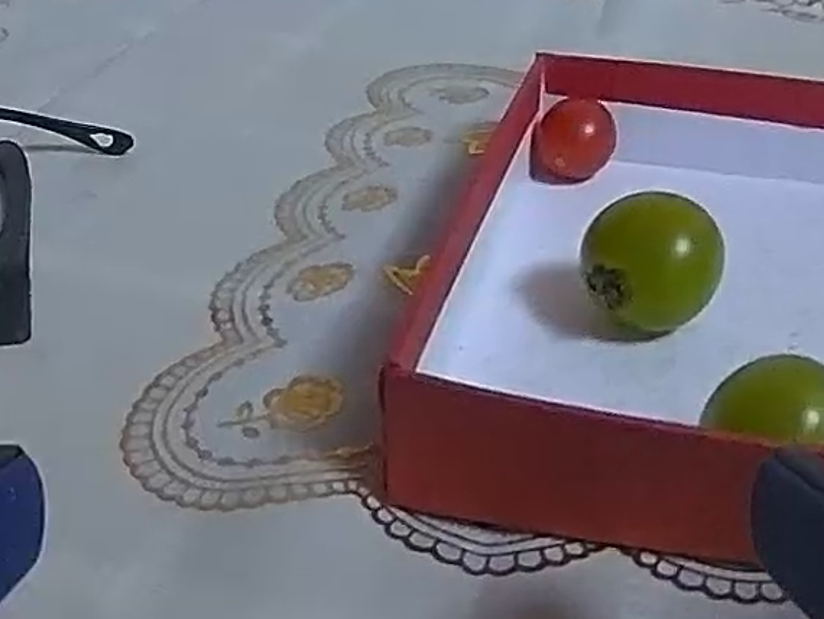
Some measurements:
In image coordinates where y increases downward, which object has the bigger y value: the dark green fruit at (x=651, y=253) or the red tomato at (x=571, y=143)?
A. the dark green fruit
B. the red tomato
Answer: A.
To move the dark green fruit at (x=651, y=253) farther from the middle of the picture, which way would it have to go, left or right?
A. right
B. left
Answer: A.
